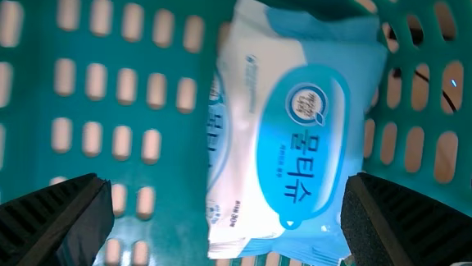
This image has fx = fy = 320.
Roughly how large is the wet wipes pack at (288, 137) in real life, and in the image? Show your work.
True size ≈ 13.4 cm
Opposite edges: (272, 251), (307, 13)
Size in pixels = √((307 − 272)² + (251 − 13)²) = 241 px
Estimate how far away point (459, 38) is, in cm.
13.7
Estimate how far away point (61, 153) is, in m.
0.191
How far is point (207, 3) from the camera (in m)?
0.185
